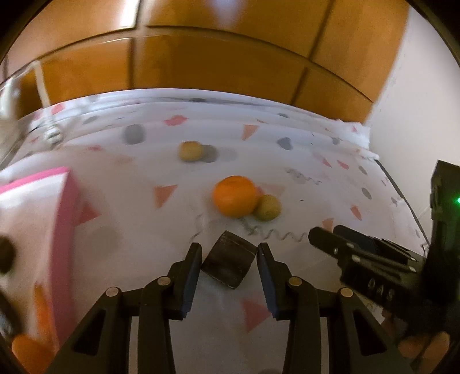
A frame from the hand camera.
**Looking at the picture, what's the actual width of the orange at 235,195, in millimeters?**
That'd be about 39 mm.

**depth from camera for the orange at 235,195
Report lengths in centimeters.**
Roughly 15.0 cm from the viewpoint.

